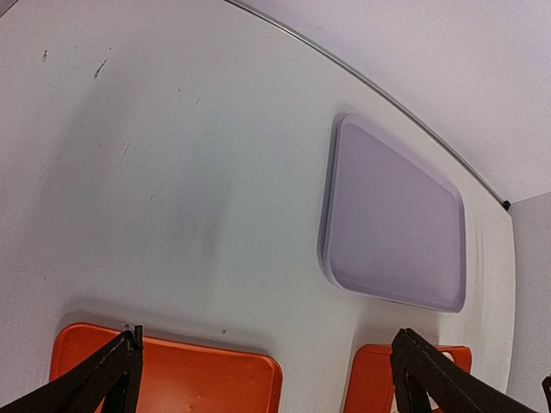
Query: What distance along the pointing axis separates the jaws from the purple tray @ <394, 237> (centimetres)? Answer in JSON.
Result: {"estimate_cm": 23.3}
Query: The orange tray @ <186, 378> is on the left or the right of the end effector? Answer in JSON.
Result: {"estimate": "left"}
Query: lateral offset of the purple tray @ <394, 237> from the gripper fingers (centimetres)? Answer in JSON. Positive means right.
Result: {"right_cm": 16.0}
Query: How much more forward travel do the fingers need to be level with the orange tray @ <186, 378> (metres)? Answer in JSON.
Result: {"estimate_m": 0.056}
